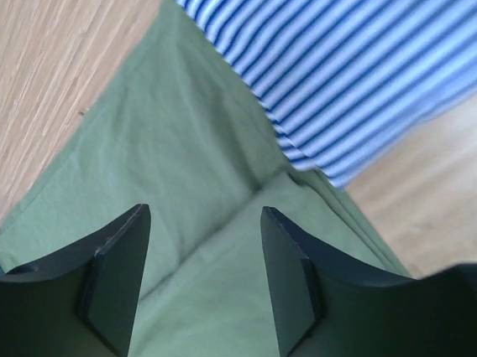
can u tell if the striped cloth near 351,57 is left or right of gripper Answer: right
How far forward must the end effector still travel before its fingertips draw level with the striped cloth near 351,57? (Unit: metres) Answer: 0.073 metres
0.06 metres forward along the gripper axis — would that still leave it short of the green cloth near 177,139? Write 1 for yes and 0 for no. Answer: 1
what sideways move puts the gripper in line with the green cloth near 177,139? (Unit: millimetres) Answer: left 25 millimetres
